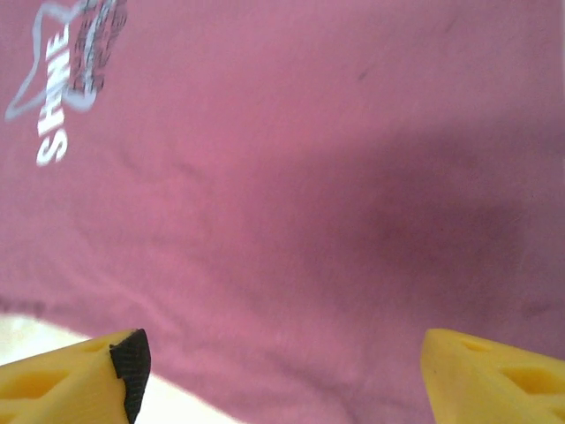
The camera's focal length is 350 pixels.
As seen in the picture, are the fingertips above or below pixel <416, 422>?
above
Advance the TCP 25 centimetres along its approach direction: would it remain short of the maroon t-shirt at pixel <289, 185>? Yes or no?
no
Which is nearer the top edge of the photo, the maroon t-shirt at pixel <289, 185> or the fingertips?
the maroon t-shirt at pixel <289, 185>
